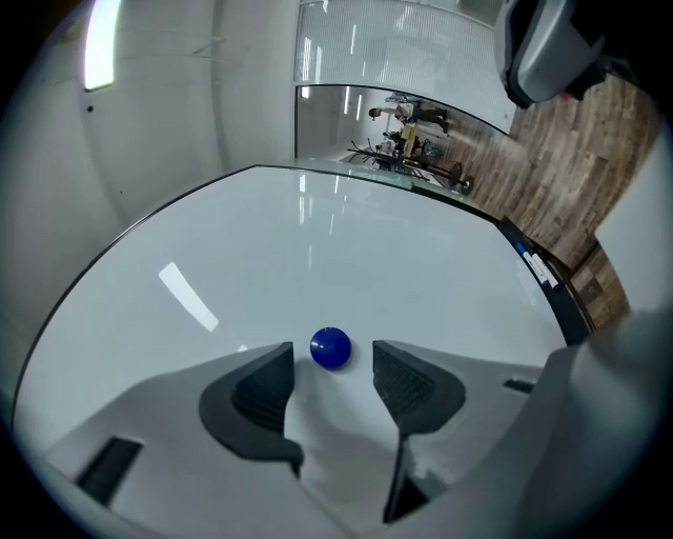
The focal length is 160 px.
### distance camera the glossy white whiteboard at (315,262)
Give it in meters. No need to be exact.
0.18 m from the camera.

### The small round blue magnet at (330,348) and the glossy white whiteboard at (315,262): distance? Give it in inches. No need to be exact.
Best guess: 4 in.

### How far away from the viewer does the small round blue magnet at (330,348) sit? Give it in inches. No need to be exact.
Looks like 4 in.

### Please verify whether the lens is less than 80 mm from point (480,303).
no

